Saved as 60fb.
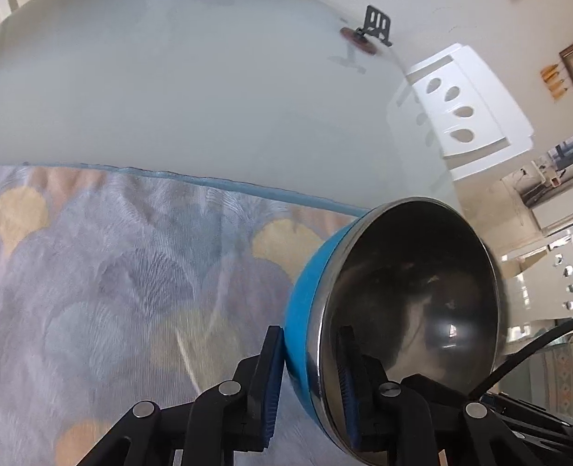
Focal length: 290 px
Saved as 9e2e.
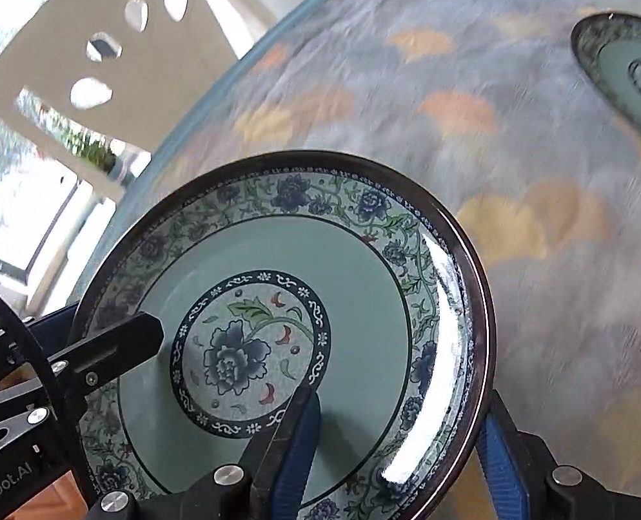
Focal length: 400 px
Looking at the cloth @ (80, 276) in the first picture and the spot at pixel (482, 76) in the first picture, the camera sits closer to the cloth @ (80, 276) in the first picture.
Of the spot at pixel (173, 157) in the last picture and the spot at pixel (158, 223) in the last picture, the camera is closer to the spot at pixel (158, 223) in the last picture.
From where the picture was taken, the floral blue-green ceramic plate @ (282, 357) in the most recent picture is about 13.8 cm away.
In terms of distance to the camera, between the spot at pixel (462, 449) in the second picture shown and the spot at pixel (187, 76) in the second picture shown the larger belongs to the spot at pixel (187, 76) in the second picture shown.
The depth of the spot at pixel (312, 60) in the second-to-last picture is 35.4 cm.
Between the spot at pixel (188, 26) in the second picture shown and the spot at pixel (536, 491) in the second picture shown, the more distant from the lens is the spot at pixel (188, 26) in the second picture shown.
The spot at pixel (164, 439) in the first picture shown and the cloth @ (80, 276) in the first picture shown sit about 10.8 cm from each other.
